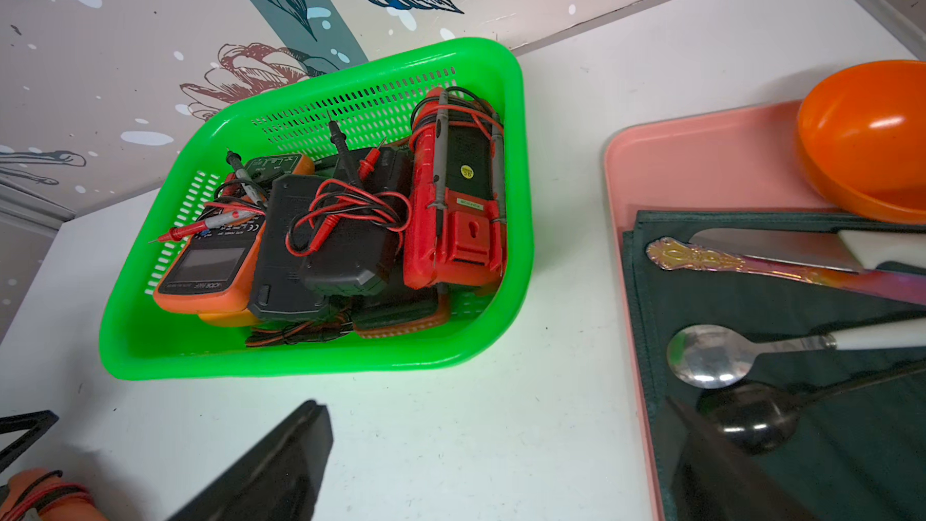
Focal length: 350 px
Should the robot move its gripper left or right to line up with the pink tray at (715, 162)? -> right
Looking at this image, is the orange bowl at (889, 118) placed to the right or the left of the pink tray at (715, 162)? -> right
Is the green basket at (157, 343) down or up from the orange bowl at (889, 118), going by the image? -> down
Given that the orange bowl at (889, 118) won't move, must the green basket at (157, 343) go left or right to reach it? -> right
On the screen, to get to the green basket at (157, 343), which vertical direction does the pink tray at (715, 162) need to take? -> down
